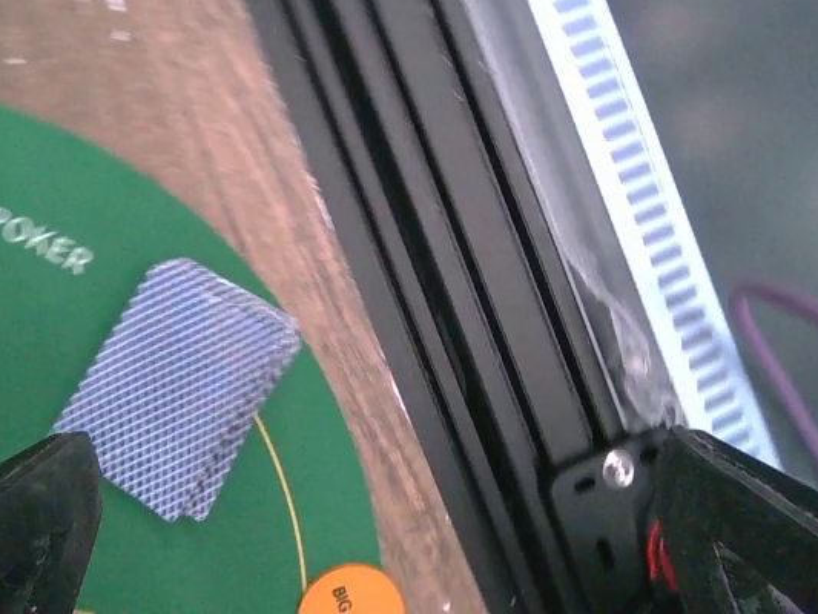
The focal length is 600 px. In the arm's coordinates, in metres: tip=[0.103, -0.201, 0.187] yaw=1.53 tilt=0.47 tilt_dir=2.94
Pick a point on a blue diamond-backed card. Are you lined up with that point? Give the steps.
Blue diamond-backed card: pixel (195, 353)
Going straight down, the gripper lands at: (345, 336)
Error right in the picture: about -0.061 m
Error up in the picture: about -0.002 m
Picture right, in the arm's axes = (cos(yaw), sin(yaw)) = (cos(1.53), sin(1.53)) = (0.041, 0.999)
Picture up, in the arm's axes = (-sin(yaw), cos(yaw)) = (-0.999, 0.041)
Move = error right * picture right + error up * picture up = -0.061 * (0.041, 0.999) + (-0.002) * (-0.999, 0.041) = (-0.001, -0.061) m
Goal = tip + move = (0.103, -0.201) + (-0.001, -0.061) = (0.102, -0.262) m
Length of the move = sqrt((-0.001)^2 + (-0.061)^2) = 0.061 m
Lined up (within 0.02 m)? 0.061 >= 0.02, so no
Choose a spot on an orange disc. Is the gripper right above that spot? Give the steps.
Orange disc: pixel (356, 587)
Going straight down, the gripper lands at: (345, 336)
Error right in the picture: about 0.005 m
Error up in the picture: about -0.113 m
Picture right, in the arm's axes = (cos(yaw), sin(yaw)) = (cos(1.53), sin(1.53)) = (0.041, 0.999)
Picture up, in the arm's axes = (-sin(yaw), cos(yaw)) = (-0.999, 0.041)
Move = error right * picture right + error up * picture up = 0.005 * (0.041, 0.999) + (-0.113) * (-0.999, 0.041) = (0.113, 0.000) m
Goal = tip + move = (0.103, -0.201) + (0.113, 0.000) = (0.216, -0.201) m
Length of the move = sqrt(0.113^2 + 0.000^2) = 0.113 m
Lined up (within 0.02 m)? 0.113 >= 0.02, so no
